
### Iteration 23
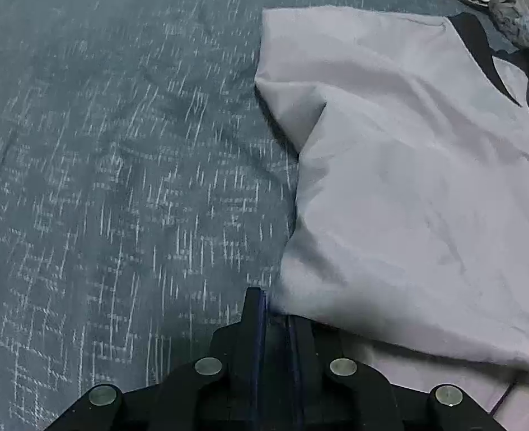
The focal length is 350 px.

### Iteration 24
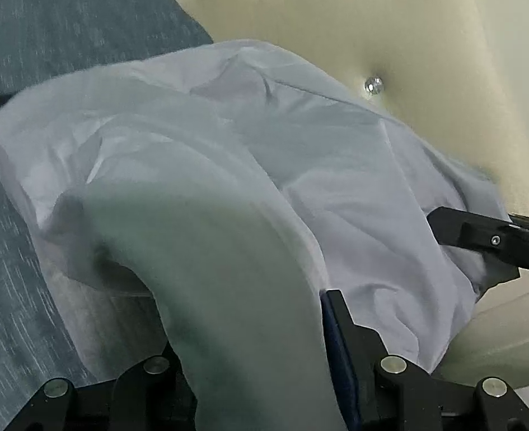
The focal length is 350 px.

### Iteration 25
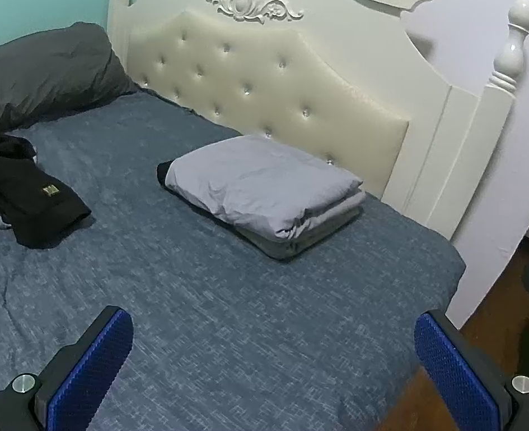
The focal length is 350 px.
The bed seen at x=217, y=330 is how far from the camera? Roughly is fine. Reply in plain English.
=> I'd say 0.48 m.
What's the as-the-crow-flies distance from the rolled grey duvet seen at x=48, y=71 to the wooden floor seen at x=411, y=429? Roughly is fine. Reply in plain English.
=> About 1.60 m, straight-line.
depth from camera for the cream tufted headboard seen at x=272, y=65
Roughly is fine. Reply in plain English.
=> It's about 0.86 m away.
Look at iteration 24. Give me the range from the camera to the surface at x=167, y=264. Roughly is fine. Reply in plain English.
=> Close to 0.09 m.
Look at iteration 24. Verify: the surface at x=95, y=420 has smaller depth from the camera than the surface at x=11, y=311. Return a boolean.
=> True
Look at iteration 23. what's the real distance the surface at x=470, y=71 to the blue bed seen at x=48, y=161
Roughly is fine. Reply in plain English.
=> That's roughly 0.32 m.
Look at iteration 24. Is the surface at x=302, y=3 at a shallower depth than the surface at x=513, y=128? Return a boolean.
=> False
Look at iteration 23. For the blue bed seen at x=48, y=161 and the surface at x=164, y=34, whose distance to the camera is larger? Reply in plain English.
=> Probably the surface at x=164, y=34.
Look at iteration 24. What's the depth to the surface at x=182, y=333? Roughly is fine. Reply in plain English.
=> Estimated at 0.08 m.
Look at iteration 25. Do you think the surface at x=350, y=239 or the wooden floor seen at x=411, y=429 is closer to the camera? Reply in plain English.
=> That would be the surface at x=350, y=239.
